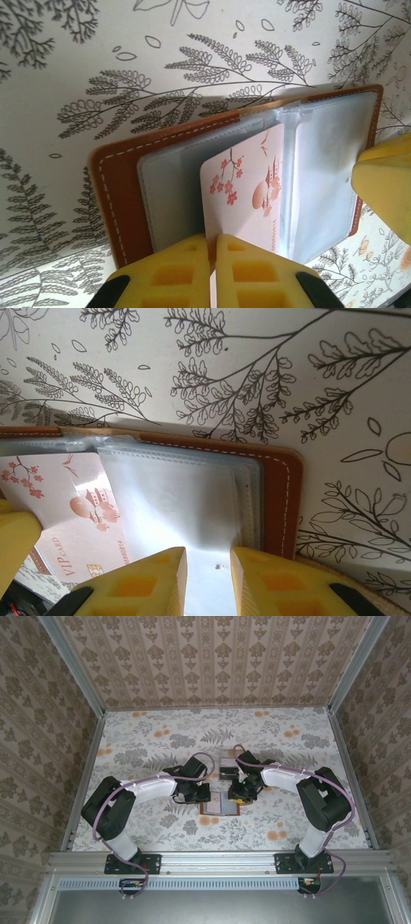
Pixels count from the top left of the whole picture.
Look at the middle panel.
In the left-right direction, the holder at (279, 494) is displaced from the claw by 2.1 centimeters to the right.
